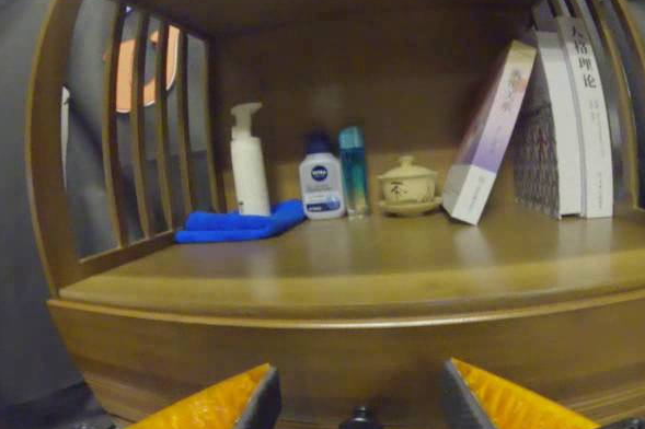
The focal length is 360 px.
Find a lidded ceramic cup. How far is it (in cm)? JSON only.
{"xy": [407, 186], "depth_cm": 43.3}
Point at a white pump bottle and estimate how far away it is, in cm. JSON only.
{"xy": [248, 163], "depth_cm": 46.0}
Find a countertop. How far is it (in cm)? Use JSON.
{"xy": [402, 266], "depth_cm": 24.5}
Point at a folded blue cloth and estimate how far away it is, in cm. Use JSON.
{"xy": [238, 224], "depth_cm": 40.4}
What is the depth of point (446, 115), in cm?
47.9
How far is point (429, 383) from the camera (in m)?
0.175
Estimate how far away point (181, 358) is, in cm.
19.8
